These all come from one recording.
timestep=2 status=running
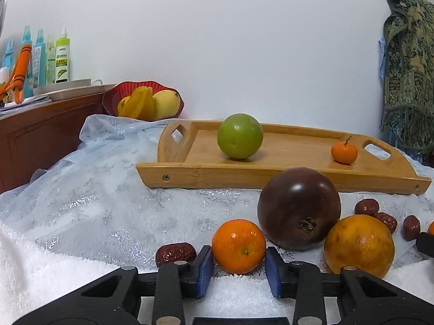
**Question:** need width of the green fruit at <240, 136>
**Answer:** Around 5.9 centimeters, I'd say.

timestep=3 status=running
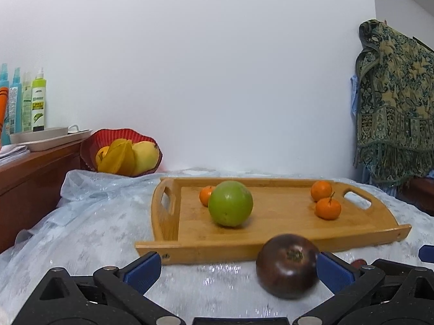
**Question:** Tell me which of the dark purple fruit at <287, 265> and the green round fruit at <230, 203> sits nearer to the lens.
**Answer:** The dark purple fruit.

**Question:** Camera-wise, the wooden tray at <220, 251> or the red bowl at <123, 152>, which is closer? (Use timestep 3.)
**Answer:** That would be the wooden tray.

